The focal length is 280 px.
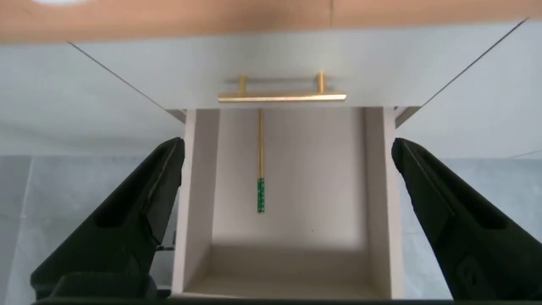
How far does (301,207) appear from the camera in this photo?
1.768 ft

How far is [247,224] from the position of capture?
55.4 centimetres

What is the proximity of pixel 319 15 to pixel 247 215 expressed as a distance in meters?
0.430

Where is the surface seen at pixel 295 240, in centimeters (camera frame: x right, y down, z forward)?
(5.1, 17.3, 54.2)

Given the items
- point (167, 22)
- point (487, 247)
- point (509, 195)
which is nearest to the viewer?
point (487, 247)

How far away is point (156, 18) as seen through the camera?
21.1 cm

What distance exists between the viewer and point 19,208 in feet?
3.290

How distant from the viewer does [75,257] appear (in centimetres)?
6.5

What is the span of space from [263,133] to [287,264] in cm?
26.4

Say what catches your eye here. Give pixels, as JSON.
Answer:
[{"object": "drawer handle", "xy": [282, 96]}]

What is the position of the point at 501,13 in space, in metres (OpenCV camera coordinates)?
(0.156, -0.093, 0.184)

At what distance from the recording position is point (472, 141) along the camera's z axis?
1.846 feet

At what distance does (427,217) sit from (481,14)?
0.564 feet

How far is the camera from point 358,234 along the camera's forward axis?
0.528 m

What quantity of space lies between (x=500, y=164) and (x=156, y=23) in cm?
105.6

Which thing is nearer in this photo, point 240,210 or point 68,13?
point 68,13

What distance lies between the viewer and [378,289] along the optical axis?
463 millimetres

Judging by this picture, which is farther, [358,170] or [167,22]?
[358,170]
